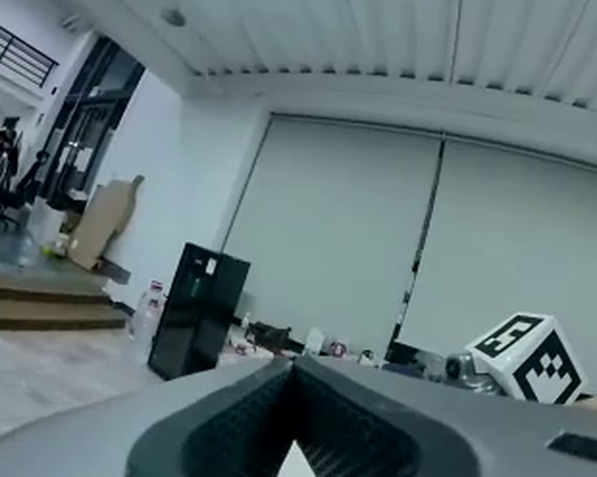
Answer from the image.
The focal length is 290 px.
[INFO] real distance the spot at <230, 208> to the spot at <137, 362> (feet): 5
[INFO] the spot at <54, 12> depth (feet): 15
[INFO] closest to lens, the spot at <137, 362> or the spot at <232, 197>: spot at <137, 362>
[INFO] Distance (the spot at <301, 266>, the spot at <232, 197>) (feet): 3
[INFO] the spot at <230, 208> distance from lens (feet): 9
